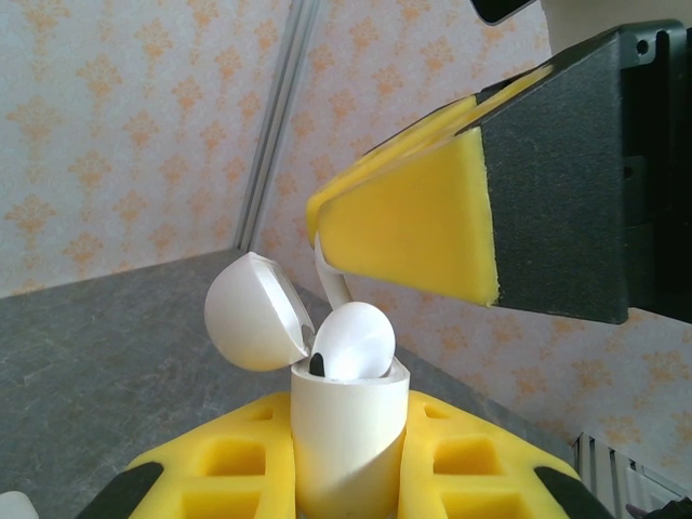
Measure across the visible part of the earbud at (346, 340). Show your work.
Actual size ≈ 1.4 cm
Opposite edges: (316, 336), (394, 347)
Size in pixels = √((394 − 316)² + (347 − 336)²) = 79 px
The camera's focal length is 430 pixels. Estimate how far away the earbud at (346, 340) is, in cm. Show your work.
Depth = focal length × actual size / size in pixels = 430 × 1.4 / 79 = 7.6 cm
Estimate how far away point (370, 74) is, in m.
0.742
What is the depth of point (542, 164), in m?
0.081
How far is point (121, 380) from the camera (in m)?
0.476
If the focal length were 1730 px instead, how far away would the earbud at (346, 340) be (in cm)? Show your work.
Depth = focal length × actual size / size in pixels = 1730 × 1.4 / 79 = 30.7 cm
